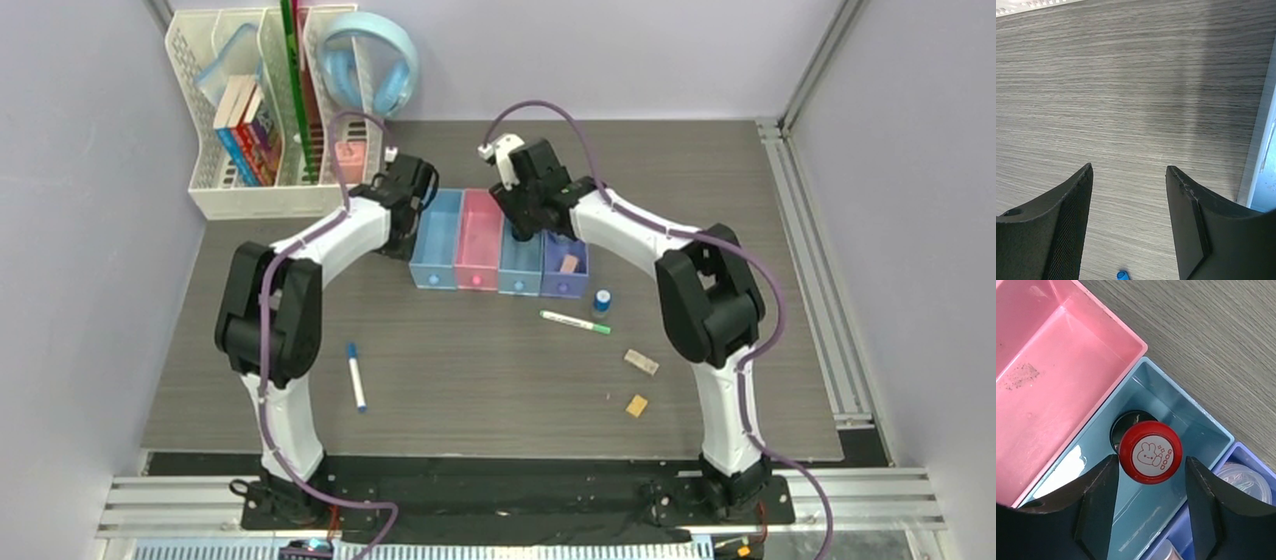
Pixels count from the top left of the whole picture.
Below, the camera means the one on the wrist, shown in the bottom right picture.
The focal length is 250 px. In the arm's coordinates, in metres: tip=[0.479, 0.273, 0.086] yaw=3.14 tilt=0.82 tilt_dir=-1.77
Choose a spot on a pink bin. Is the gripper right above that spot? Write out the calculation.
Pink bin: pixel (1035, 374)
Going straight down, the gripper lands at: (1151, 460)
Offset right in the image ≈ -0.079 m
Offset up in the image ≈ 0.057 m
Image right, in the arm's axes = (cos(yaw), sin(yaw)) = (cos(3.14), sin(3.14)) = (-1.000, 0.002)
Image up, in the arm's axes = (-sin(yaw), cos(yaw)) = (-0.002, -1.000)
Move = offset right · image right + offset up · image up = -0.079 · (-1.000, 0.002) + 0.057 · (-0.002, -1.000) = (0.079, -0.057) m
Target = tip + move = (0.479, 0.273) + (0.079, -0.057) = (0.558, 0.216) m
Distance to move = √(0.079² + (-0.057)²) = 0.097 m
Lined up (within 0.02 m)? 0.097 ≥ 0.02, so no
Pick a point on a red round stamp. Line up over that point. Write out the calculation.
Red round stamp: pixel (1149, 452)
Going straight down, the gripper lands at: (1151, 460)
Offset right in the image ≈ -0.004 m
Offset up in the image ≈ 0.008 m
Image right, in the arm's axes = (cos(yaw), sin(yaw)) = (cos(3.14), sin(3.14)) = (-1.000, 0.002)
Image up, in the arm's axes = (-sin(yaw), cos(yaw)) = (-0.002, -1.000)
Move = offset right · image right + offset up · image up = -0.004 · (-1.000, 0.002) + 0.008 · (-0.002, -1.000) = (0.004, -0.008) m
Target = tip + move = (0.479, 0.273) + (0.004, -0.008) = (0.483, 0.265) m
Distance to move = √(0.004² + (-0.008)²) = 0.009 m
Already lined up (within 0.02 m)? 0.009 < 0.02, so yes
